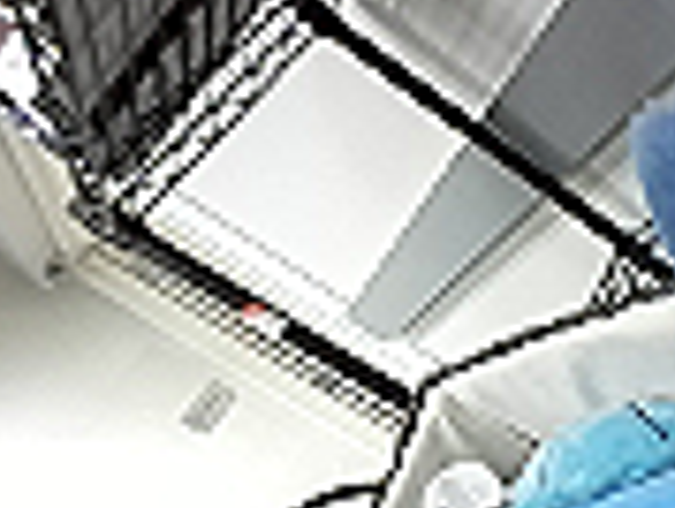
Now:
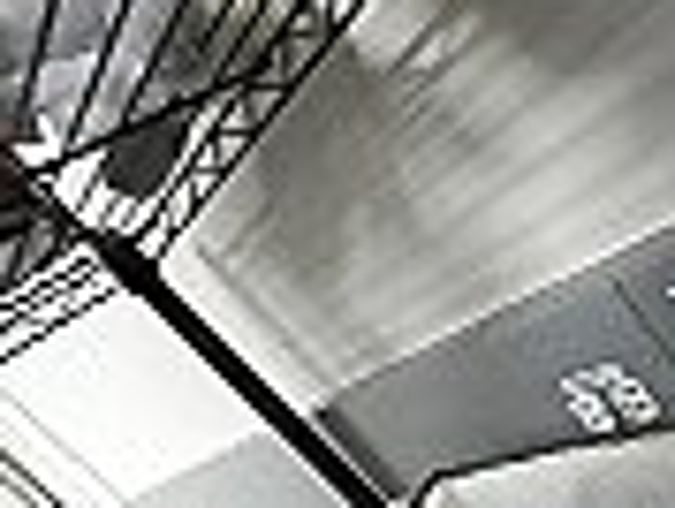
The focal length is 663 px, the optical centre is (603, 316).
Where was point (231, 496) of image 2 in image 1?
[438, 246]
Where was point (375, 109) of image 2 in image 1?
out of view
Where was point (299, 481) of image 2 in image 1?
[487, 198]
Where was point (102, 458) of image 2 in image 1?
[334, 263]
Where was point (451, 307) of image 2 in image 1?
out of view
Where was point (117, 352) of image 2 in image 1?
[323, 142]
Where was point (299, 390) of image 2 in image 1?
[467, 113]
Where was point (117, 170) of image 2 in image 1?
out of view
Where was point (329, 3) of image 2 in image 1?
out of view
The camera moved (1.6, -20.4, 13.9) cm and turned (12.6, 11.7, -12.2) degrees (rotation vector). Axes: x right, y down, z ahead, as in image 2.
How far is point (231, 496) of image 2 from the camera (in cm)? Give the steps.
Match in image 1: (438, 246)
Lens distortion: small
With the camera's turn undone = (438, 246) rotated by (-12.6, -11.7, 12.2) degrees = (291, 341)
Shift in y = 341 − 496 = -155 px
Pixels from centre = 341 − 316 = 25 px
Depth = (focal length × move down − pixels from centre × move ahead) / shift = (663 × (-20.4) − 25 × 13.9) / (-155) = (-13525.2 − 347.5) / (-155) = -13872.7 / (-155) = 89.5 cm
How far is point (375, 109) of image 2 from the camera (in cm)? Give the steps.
Match in image 1: out of view, so can't triangulate
Depth by eye ≈ 44.2 cm
